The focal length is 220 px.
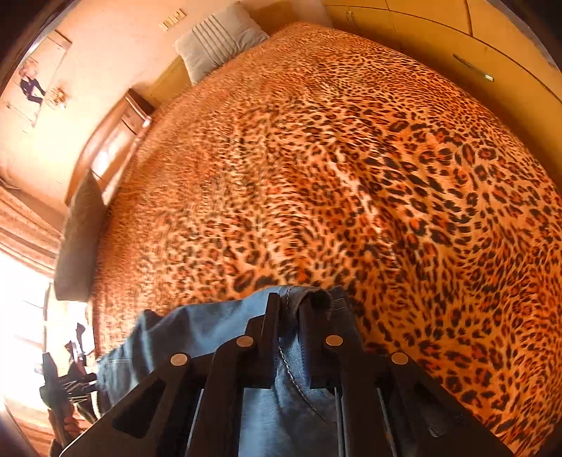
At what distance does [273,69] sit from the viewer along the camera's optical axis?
1.482 ft

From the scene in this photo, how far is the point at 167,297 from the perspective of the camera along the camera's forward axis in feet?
0.93

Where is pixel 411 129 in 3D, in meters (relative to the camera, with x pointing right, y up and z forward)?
(0.157, 0.137, 0.207)

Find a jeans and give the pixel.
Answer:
[197, 327]

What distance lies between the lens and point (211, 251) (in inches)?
10.88

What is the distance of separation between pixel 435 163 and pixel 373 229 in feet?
0.36

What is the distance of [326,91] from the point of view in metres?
0.31

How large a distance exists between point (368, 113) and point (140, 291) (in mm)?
483

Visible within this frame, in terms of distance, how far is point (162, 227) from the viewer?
368 mm

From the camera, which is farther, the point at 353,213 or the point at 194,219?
the point at 194,219

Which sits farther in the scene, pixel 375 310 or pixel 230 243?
pixel 230 243

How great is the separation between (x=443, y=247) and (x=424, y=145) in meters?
0.12

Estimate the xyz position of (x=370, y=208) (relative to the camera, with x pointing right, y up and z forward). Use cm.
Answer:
(8.2, 3.0, 19.4)

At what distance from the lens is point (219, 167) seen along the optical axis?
35.0 cm

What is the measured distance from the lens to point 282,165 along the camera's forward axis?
0.884 ft

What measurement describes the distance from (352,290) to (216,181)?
10.77 inches

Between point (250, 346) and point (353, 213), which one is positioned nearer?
point (250, 346)

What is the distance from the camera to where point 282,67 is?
43.3 cm
